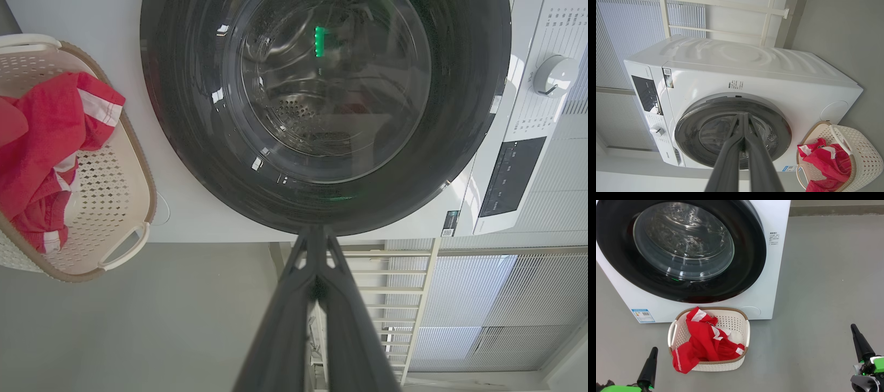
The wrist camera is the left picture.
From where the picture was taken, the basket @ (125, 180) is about 0.477 m away.
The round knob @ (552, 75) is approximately 0.054 m in width.
